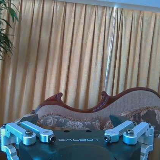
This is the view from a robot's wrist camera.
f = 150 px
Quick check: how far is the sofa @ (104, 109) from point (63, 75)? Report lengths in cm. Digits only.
87.9
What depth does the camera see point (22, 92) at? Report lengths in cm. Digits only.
237.9
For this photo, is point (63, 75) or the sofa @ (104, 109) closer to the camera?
sofa @ (104, 109)
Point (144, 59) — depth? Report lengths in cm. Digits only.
259.8
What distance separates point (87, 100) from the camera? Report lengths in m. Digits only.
2.470
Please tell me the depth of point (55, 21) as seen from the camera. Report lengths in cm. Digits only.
243.3
